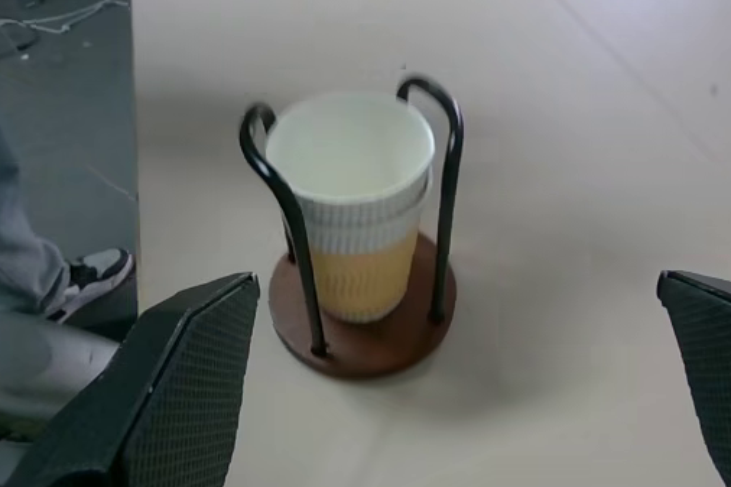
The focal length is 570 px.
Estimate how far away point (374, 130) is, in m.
0.256
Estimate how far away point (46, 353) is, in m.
0.414
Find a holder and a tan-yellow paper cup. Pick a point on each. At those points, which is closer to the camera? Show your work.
Holder: pixel (343, 350), depth ~ 29.8 cm
Tan-yellow paper cup: pixel (353, 155), depth ~ 25.3 cm
Depths: 25.3 < 29.8
Answer: tan-yellow paper cup
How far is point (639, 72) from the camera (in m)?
0.462
